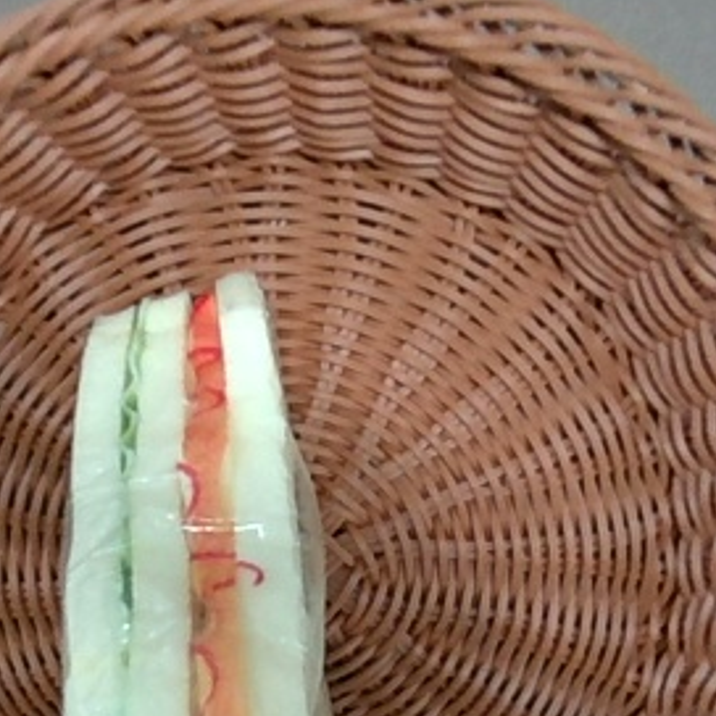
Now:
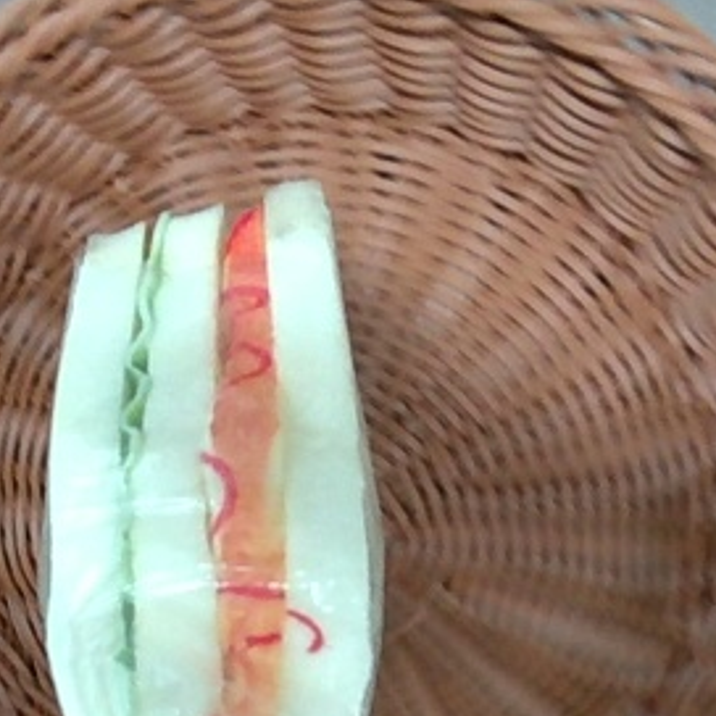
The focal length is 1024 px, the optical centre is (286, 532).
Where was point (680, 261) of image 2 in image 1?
[650, 321]
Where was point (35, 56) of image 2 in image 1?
[35, 72]
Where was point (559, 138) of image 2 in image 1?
[542, 196]
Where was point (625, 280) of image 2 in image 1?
[594, 338]
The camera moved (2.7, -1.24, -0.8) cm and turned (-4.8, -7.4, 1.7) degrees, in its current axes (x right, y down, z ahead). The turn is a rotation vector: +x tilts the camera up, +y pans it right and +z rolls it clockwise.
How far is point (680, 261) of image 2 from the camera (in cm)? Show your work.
Match in image 1: (650, 321)
Lens distortion: small
Without the rotation = (650, 321) rotated by (4.8, 7.4, -1.7) degrees = (809, 201)
Parallax in x = 809 - 680 = 129 px
Pixels from centre = 809 - 286 = 523 px
Depth = (focal length * move right - pixels from centre * move ahead) / parallax = (1024 * 2.7 - 523 * (-0.8)) / 129 = (2764.8 - (-418.4)) / 129 = 3183.2 / 129 = 24.7 cm
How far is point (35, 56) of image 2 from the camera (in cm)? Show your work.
Match in image 1: (35, 72)
Lens distortion: small
Without the rotation = (35, 72) rotated by (4.8, 7.4, -1.7) degrees = (149, -17)
Parallax in x = 149 - 35 = 114 px
Pixels from centre = 149 - 286 = -137 px
Depth = (focal length * move right - pixels from centre * move ahead) / parallax = (1024 * 2.7 - (-137) * (-0.8)) / 114 = (2764.8 - 109.6) / 114 = 2655.2 / 114 = 23.3 cm
